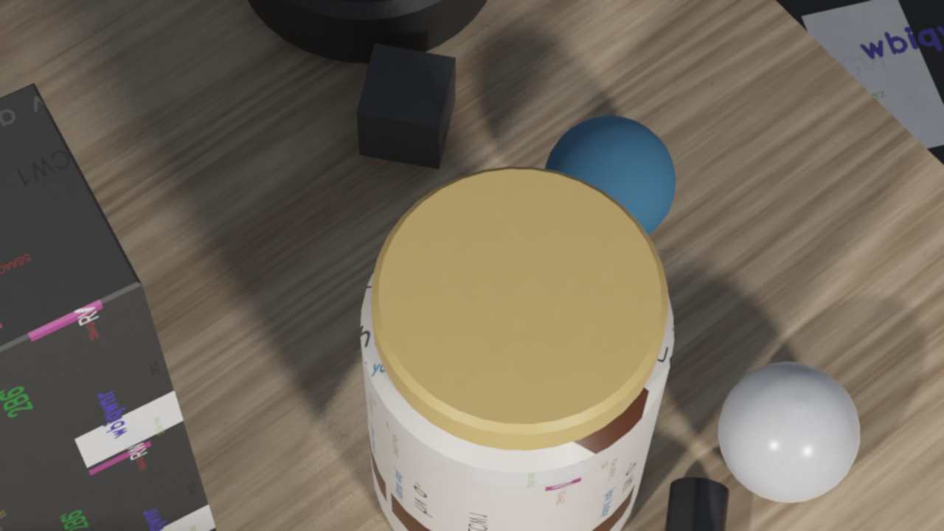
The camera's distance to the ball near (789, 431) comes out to 591 mm.
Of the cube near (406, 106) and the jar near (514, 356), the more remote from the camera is the cube.
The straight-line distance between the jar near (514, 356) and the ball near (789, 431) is 119 mm.
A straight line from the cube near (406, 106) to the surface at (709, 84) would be 110 mm long.
